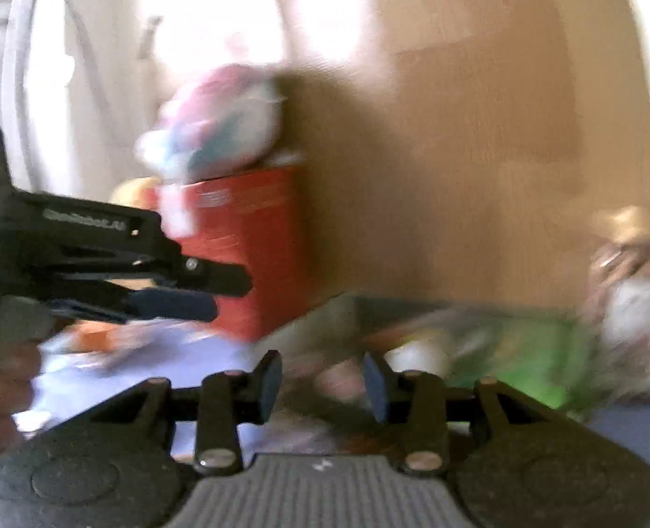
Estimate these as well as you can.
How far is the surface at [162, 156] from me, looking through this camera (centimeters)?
35.6 centimeters
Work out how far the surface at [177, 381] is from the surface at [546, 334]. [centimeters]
34.1 centimeters
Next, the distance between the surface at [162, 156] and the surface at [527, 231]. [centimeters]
40.1 centimeters
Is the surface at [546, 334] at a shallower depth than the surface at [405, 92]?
Yes
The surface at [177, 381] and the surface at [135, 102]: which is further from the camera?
The surface at [135, 102]
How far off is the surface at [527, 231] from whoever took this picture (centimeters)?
30.6 centimeters
